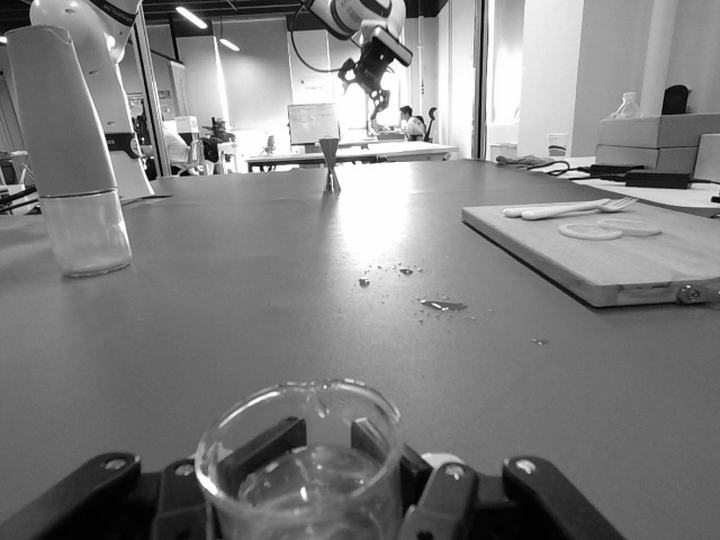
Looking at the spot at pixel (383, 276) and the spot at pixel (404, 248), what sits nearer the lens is the spot at pixel (383, 276).
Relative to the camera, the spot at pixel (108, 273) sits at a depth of 45.4 centimeters.
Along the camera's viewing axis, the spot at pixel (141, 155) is 96.5 centimeters out.
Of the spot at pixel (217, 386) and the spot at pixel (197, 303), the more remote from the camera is the spot at pixel (197, 303).
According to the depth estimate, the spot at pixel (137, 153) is 95.0 centimeters from the camera.
